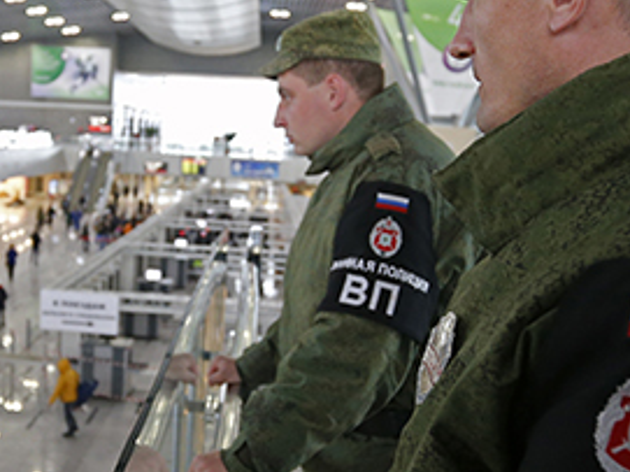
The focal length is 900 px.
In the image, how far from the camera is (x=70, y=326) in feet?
46.3

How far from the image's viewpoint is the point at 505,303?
3.54ft

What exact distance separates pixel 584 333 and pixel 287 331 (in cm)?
196

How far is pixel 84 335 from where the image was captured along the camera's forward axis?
1638 centimetres

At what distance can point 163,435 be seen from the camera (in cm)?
219

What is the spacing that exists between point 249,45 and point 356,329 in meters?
61.3

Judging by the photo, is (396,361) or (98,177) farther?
(98,177)

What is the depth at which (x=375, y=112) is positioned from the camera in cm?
273

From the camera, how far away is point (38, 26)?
59.1 metres

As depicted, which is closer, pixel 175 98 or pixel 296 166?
pixel 296 166

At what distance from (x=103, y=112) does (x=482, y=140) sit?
6511cm

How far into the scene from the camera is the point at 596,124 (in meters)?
1.11

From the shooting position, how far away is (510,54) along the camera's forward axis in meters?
1.32

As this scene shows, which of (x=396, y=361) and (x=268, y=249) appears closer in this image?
(x=396, y=361)

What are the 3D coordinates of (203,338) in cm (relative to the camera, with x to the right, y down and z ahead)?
(-44, 40, 347)

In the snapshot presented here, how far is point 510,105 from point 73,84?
59.2 metres

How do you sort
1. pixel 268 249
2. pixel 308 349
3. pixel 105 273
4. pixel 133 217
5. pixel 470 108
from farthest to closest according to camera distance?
pixel 133 217, pixel 470 108, pixel 268 249, pixel 105 273, pixel 308 349

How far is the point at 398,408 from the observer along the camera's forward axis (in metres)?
2.43

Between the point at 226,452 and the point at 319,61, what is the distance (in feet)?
4.46

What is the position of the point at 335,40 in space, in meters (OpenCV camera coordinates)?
(0.05, -0.59, 2.84)

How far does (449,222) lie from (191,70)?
64.5 meters

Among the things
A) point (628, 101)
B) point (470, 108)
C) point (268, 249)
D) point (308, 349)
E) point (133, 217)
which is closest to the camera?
point (628, 101)

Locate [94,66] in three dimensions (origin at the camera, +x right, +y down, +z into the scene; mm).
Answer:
(-14570, -11107, 58223)
